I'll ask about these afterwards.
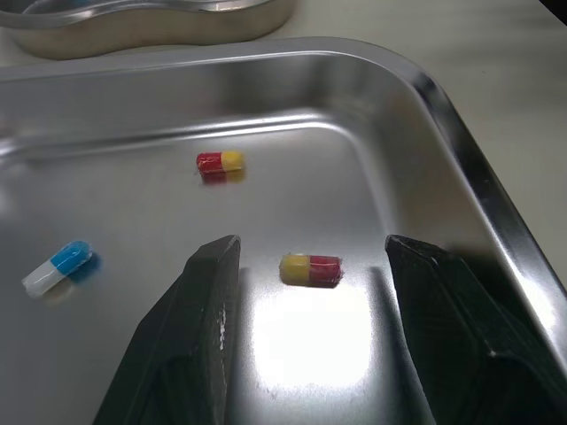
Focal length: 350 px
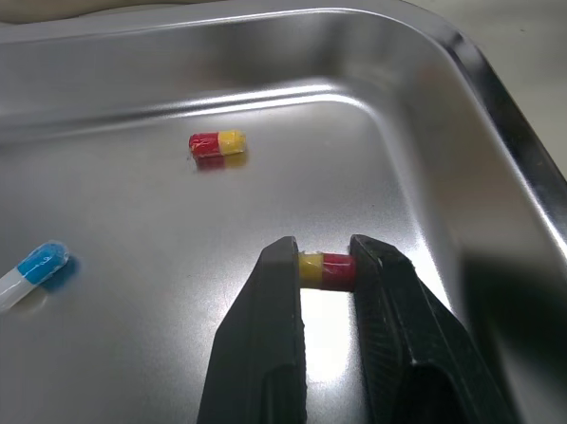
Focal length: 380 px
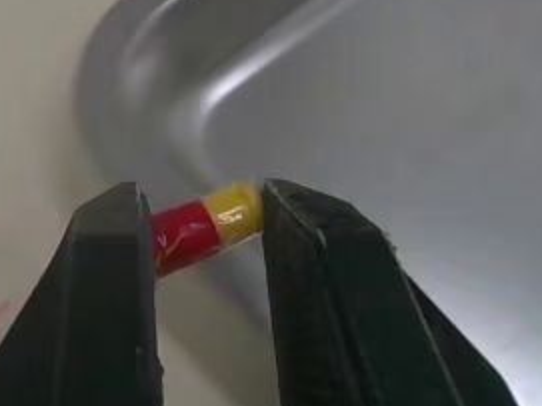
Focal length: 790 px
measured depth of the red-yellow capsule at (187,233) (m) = 0.096
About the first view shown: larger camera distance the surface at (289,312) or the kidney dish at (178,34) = kidney dish at (178,34)
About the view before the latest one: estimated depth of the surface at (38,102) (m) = 0.131
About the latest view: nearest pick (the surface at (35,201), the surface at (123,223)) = surface at (123,223)
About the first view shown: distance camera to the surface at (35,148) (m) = 0.142
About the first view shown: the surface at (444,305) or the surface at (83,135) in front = surface at (444,305)
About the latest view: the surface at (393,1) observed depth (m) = 0.232
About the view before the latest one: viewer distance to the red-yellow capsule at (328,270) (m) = 0.096
